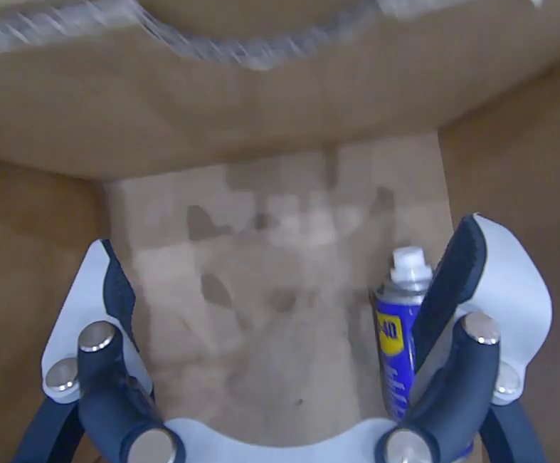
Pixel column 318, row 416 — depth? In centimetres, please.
22.6cm

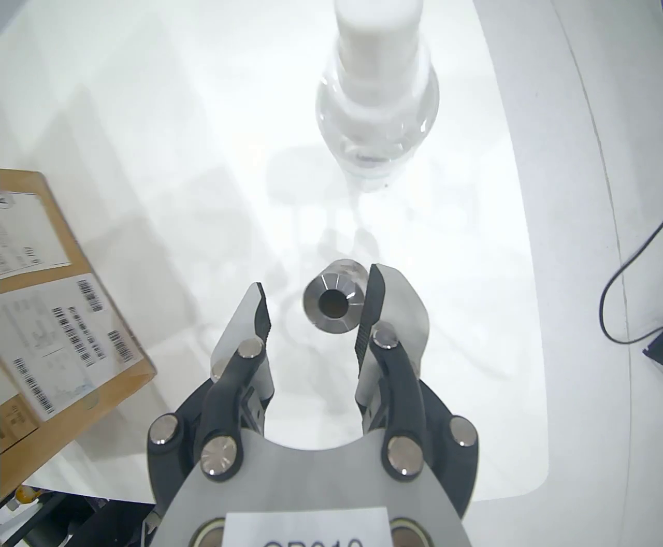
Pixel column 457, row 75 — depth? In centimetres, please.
14.9cm

